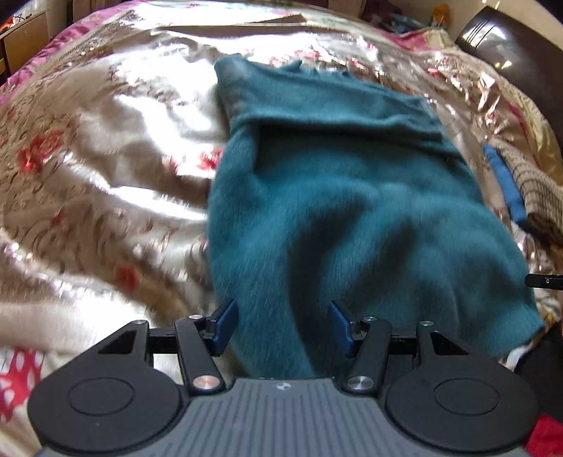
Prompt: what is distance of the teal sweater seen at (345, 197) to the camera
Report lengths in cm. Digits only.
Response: 23

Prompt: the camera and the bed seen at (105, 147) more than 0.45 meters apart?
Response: No.

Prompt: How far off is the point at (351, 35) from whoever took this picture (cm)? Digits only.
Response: 69

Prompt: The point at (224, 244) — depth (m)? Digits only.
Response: 0.19

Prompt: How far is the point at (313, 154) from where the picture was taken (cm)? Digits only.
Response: 27

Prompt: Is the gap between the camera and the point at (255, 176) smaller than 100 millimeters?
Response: No.

